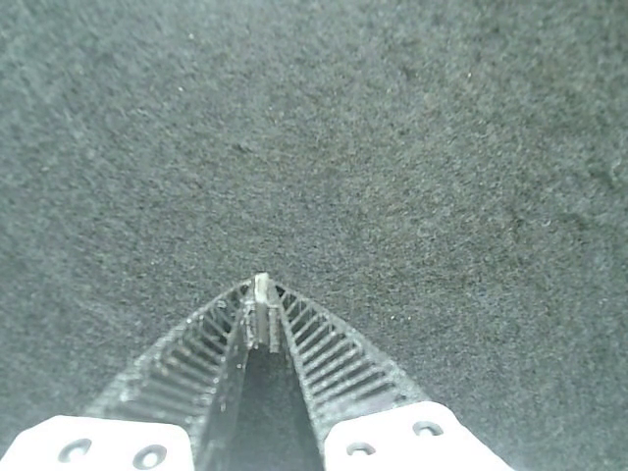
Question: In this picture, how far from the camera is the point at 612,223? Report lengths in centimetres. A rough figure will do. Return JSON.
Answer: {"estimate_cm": 16}

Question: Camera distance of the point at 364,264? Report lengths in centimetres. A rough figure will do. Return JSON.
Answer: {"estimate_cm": 15}

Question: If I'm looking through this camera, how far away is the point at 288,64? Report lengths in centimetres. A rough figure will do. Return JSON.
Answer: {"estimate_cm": 15}

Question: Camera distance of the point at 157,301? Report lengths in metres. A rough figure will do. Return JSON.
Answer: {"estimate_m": 0.15}

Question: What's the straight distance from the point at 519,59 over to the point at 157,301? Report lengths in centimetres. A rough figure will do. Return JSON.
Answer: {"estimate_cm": 15}

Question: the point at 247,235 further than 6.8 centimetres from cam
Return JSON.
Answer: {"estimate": true}

